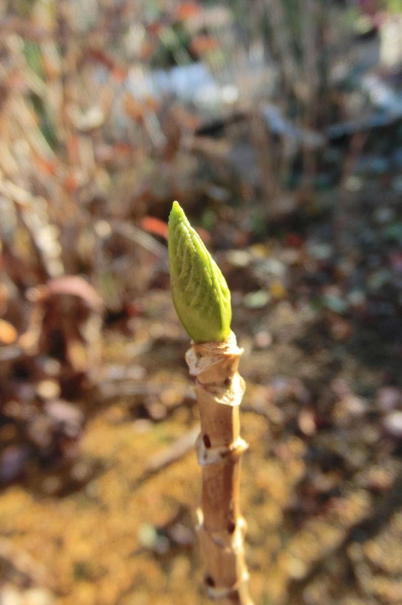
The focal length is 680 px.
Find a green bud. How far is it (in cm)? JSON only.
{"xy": [197, 282], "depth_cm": 13.6}
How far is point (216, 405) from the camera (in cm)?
14.8
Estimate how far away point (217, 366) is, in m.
0.144
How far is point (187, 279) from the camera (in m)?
0.136
